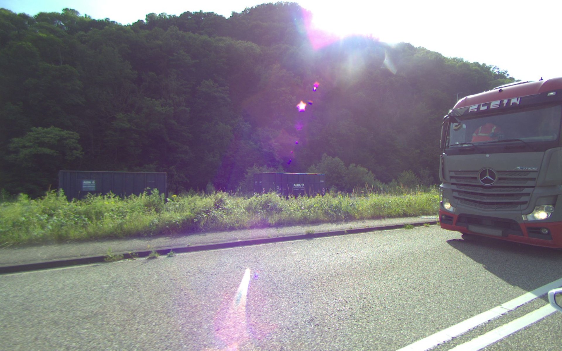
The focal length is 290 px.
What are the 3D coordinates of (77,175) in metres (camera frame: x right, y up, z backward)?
(-14.94, 0.13, -20.91)

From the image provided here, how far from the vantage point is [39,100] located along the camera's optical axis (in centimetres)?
5994

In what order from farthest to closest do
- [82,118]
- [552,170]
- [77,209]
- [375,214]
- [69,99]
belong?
1. [82,118]
2. [69,99]
3. [375,214]
4. [77,209]
5. [552,170]

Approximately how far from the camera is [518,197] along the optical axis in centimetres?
653

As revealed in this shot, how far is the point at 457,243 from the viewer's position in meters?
6.29

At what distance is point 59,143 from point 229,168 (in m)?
35.9

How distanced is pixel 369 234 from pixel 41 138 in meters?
66.3

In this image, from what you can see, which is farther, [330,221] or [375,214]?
[375,214]

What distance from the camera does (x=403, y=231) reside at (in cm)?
770

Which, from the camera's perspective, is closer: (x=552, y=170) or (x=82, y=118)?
(x=552, y=170)

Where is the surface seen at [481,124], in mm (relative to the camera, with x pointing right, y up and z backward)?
(5747, 1480, -8334)

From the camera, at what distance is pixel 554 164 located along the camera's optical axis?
19.7 feet

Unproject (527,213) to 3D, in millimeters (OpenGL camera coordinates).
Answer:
(5358, -764, -6319)

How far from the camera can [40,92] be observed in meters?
59.5

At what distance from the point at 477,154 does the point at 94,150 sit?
3042 inches

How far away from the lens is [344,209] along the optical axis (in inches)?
388

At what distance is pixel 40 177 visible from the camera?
55815 millimetres

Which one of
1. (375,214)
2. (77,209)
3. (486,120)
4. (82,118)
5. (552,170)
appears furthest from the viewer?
(82,118)

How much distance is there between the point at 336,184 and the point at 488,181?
3806 centimetres

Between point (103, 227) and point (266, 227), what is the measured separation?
366 cm

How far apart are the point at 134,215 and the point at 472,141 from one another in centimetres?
851

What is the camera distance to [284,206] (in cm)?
922

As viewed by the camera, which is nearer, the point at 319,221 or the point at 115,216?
the point at 115,216
